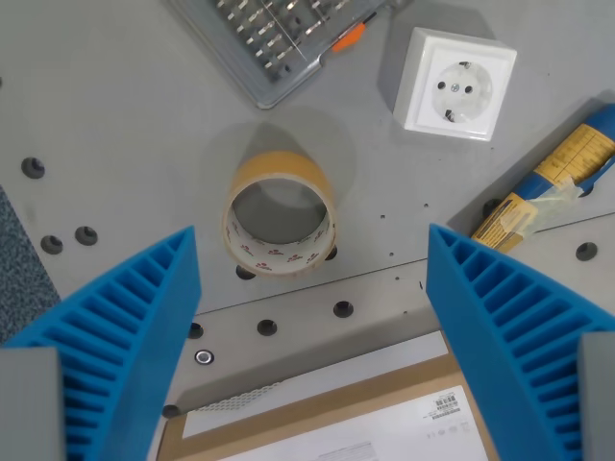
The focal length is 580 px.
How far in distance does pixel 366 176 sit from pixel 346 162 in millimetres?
20

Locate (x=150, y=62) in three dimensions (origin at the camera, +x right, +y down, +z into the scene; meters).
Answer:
(-0.114, -0.124, 0.417)

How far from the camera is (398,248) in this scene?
0.490 metres

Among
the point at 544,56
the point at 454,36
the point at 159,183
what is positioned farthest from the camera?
the point at 159,183

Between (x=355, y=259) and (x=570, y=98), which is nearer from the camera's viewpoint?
(x=570, y=98)

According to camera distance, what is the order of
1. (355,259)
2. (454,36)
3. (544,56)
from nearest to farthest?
1. (454,36)
2. (544,56)
3. (355,259)

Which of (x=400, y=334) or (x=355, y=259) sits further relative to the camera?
(x=400, y=334)

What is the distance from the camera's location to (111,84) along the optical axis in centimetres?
42.3

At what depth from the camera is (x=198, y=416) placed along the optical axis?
21.49 inches

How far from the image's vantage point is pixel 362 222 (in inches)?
18.86

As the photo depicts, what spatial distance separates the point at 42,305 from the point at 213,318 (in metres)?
1.305

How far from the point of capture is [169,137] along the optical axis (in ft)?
1.452

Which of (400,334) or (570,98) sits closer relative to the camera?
(570,98)

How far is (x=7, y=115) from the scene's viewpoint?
43.2cm

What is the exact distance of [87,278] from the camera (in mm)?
498

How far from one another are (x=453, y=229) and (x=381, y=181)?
0.246ft

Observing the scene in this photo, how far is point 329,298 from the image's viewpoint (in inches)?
20.09

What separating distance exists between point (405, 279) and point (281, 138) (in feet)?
0.540

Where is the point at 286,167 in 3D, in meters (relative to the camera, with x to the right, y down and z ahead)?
(-0.017, -0.050, 0.418)

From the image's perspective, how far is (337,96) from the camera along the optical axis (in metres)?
0.432

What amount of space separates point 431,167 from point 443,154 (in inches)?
0.53

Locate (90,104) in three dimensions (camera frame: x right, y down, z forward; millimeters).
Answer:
(-161, -97, 429)

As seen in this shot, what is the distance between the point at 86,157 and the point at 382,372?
0.986 feet
